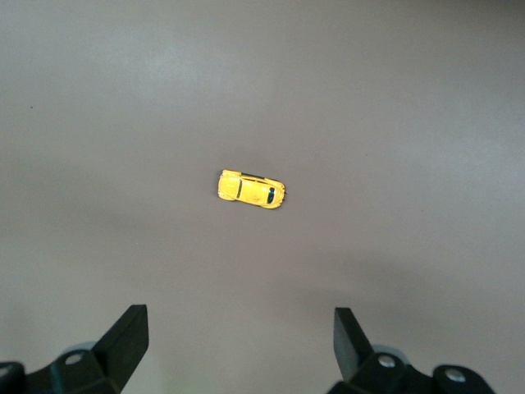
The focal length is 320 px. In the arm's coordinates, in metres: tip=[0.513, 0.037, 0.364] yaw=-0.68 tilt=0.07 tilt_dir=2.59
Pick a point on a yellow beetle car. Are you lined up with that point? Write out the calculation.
Yellow beetle car: pixel (238, 186)
Where the gripper would land: (270, 208)
Gap right in the picture ≈ -0.049 m
Gap up in the picture ≈ 0.036 m
Picture right, in the arm's axes = (cos(yaw), sin(yaw)) = (cos(-0.68), sin(-0.68)) = (0.778, -0.629)
Picture up, in the arm's axes = (-sin(yaw), cos(yaw)) = (0.629, 0.778)
Move = gap right · picture right + gap up · picture up = -0.049 · (0.778, -0.629) + 0.036 · (0.629, 0.778) = (-0.015, 0.059) m
Goal = tip + move = (0.513, 0.037) + (-0.015, 0.059) = (0.498, 0.096) m
Length of the move = √((-0.015)² + 0.059²) = 0.061 m
Lined up (within 0.02 m)? 0.061 ≥ 0.02, so no
